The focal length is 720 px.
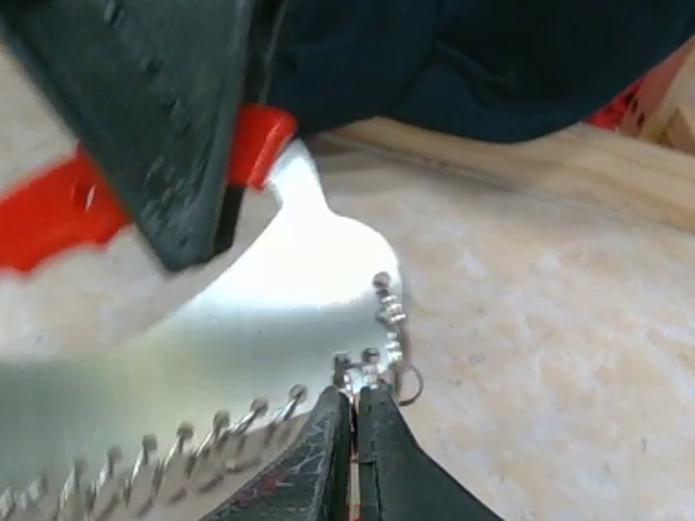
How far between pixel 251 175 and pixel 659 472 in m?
0.26

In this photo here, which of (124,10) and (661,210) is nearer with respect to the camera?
(124,10)

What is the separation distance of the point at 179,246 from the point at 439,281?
23.6cm

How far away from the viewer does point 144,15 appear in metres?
0.16

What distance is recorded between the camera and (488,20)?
0.43m

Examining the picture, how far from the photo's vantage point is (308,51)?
40.6 cm

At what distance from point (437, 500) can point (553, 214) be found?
41.4 cm

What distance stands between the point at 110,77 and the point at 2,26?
24mm

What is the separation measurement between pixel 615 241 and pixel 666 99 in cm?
14.3

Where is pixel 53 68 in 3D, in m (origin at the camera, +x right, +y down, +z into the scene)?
(-0.066, -0.043, 0.167)

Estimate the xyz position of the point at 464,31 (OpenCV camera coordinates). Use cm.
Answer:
(7.2, -13.9, 44.3)

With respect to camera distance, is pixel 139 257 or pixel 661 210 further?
pixel 661 210

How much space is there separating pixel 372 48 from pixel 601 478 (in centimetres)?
26.2

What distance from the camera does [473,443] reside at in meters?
0.31

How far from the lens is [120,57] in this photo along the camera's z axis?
6.53 inches

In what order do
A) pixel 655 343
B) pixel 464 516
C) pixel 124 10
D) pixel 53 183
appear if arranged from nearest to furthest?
pixel 464 516 → pixel 124 10 → pixel 53 183 → pixel 655 343

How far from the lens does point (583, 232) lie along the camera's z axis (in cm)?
46.8

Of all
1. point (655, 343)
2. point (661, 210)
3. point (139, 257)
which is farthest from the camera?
point (661, 210)

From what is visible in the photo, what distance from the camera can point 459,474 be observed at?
296 mm

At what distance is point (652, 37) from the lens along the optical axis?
0.37m

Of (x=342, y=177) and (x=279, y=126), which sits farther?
(x=342, y=177)

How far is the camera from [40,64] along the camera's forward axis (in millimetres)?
165

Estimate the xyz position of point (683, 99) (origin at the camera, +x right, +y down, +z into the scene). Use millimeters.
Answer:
(255, -122, 537)
